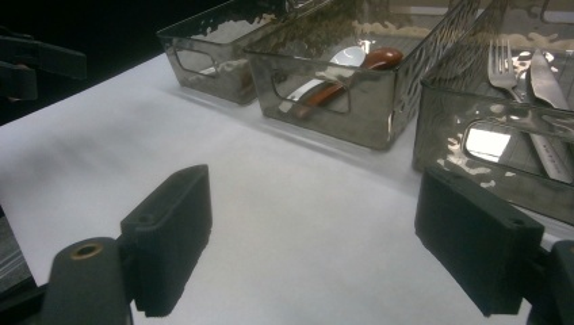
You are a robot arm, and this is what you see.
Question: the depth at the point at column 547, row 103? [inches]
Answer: About 10.3 inches.

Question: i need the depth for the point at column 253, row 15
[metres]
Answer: Looks like 0.503 metres.

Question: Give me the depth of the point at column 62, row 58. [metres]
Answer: The camera is 0.283 metres from the point at column 62, row 58.

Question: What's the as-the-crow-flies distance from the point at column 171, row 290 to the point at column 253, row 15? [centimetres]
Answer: They're about 51.9 centimetres apart.

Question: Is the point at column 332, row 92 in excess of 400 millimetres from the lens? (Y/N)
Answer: N

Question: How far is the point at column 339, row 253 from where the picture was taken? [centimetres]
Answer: I'd estimate 19.4 centimetres.

